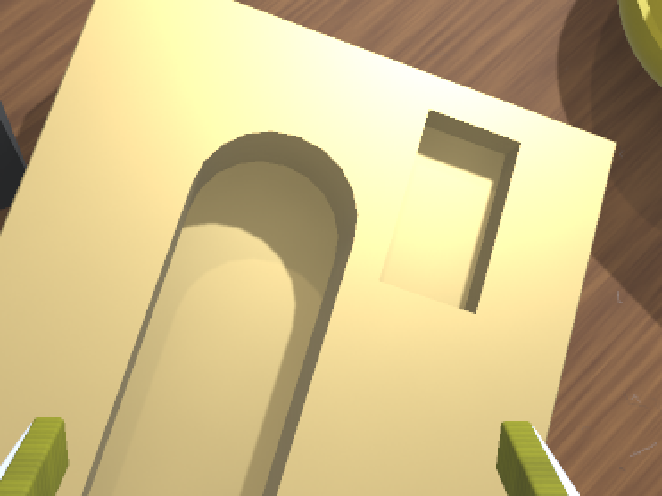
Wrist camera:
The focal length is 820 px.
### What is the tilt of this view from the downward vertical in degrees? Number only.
17

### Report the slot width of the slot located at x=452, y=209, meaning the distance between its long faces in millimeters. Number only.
27

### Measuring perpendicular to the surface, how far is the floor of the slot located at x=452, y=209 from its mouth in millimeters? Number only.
10

